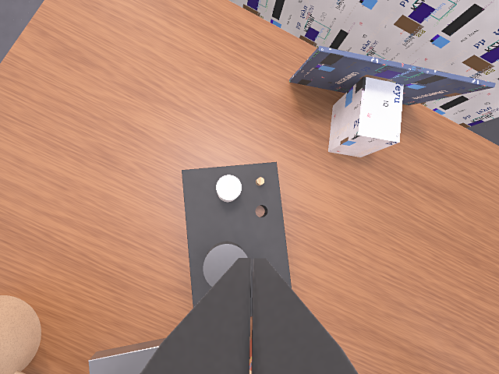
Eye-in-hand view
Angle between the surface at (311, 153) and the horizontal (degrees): 0
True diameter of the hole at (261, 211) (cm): 1.4
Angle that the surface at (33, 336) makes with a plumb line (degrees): 1
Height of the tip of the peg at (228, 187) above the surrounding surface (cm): 5.1
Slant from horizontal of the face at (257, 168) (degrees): 0
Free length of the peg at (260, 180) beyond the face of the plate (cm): 1.2
